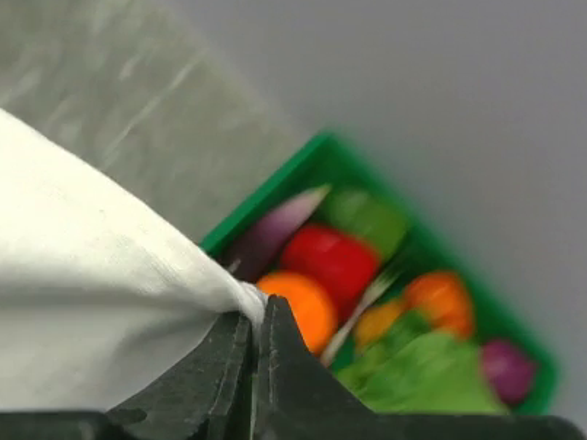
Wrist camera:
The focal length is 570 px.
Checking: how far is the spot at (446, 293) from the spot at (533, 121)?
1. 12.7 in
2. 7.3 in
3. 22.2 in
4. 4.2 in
2.

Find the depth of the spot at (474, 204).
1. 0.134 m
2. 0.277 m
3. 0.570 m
3.

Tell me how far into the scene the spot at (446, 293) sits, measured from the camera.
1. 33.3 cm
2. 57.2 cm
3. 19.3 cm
2.

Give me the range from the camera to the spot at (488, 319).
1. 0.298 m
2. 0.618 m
2.

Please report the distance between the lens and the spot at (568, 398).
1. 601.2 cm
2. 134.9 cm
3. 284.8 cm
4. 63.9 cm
4.

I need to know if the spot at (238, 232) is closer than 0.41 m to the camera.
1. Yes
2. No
2.

